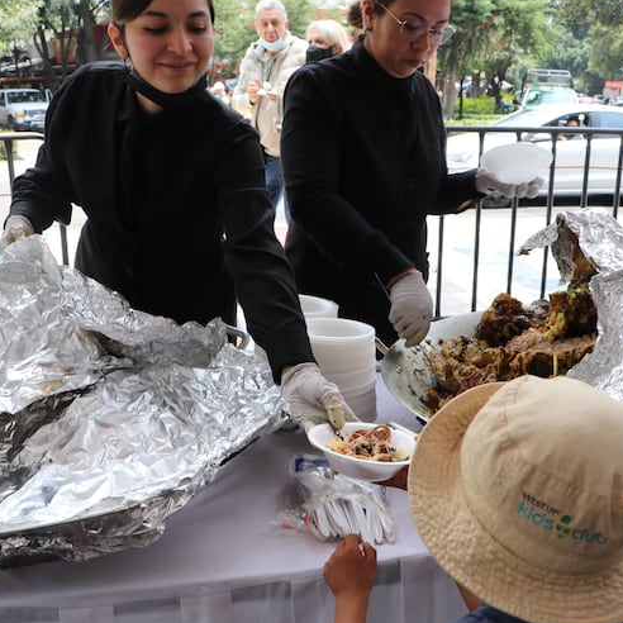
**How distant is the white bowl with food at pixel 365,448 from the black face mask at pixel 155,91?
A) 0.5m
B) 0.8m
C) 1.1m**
B

